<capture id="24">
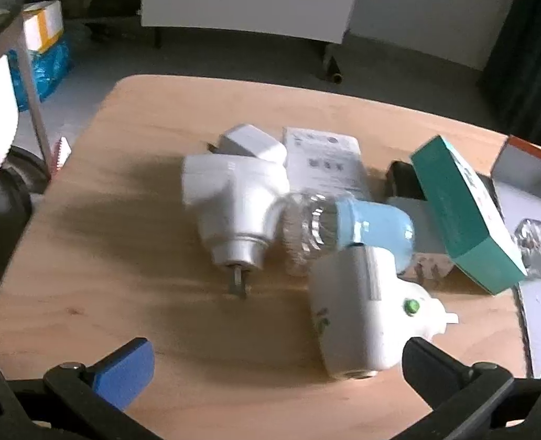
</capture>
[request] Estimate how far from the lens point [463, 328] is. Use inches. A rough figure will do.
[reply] 9 in.
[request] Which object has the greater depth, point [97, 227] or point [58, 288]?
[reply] Point [97, 227].
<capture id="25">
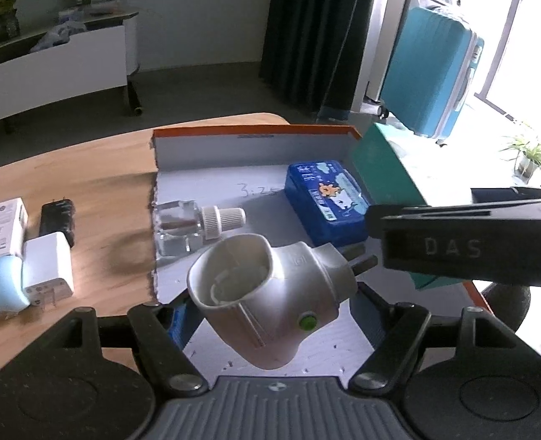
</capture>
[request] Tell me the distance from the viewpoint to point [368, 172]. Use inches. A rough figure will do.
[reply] 7 in.
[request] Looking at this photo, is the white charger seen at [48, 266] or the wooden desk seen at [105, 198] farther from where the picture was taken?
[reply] The wooden desk.
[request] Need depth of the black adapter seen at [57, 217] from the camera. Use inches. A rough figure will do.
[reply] 9 in.
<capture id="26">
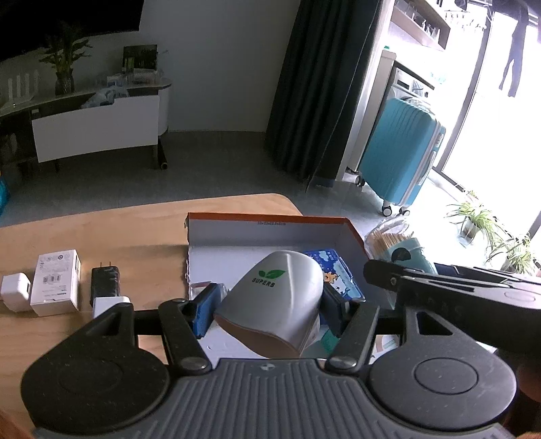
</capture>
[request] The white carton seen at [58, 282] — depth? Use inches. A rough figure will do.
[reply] 8 in.
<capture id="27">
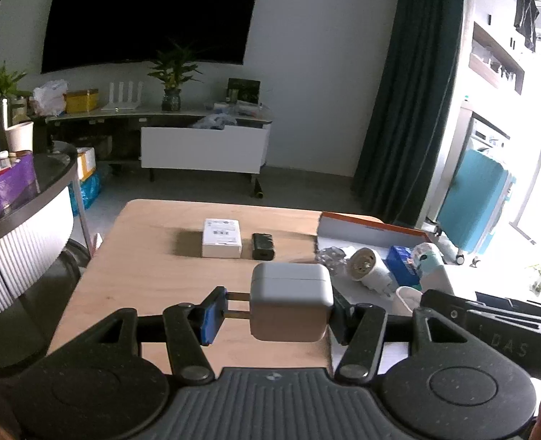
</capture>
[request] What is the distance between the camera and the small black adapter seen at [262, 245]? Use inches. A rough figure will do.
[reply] 16 in.
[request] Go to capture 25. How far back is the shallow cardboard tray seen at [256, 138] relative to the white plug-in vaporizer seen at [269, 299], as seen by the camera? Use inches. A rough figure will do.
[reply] 8 in.
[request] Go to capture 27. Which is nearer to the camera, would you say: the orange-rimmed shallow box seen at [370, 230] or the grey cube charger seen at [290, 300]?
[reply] The grey cube charger.
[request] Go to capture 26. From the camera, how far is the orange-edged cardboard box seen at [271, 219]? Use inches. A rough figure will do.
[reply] 13 in.
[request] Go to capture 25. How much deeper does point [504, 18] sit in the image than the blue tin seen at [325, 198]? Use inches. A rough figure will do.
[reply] 49 in.
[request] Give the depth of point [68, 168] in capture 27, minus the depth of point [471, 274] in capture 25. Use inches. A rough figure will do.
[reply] 16 in.
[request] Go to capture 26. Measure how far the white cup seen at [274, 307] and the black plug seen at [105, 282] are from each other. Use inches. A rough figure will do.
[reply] 8 in.
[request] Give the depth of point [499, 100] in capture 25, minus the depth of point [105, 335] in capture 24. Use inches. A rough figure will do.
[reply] 67 in.
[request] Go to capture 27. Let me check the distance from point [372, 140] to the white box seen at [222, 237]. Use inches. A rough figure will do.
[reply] 57 in.
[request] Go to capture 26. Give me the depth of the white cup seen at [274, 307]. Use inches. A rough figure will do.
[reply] 4 in.
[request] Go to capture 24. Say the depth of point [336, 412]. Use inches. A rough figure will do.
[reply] 7 in.
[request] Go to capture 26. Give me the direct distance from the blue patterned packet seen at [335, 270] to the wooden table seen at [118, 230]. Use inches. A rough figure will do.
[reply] 11 in.
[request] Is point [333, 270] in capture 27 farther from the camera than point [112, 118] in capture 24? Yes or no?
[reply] Yes.
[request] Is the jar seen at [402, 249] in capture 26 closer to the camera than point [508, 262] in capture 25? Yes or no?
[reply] No.
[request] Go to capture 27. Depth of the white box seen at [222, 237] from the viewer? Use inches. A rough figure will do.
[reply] 16 in.
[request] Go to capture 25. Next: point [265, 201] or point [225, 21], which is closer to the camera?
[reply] Point [265, 201].
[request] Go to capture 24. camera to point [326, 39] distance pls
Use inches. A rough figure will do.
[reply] 41 in.
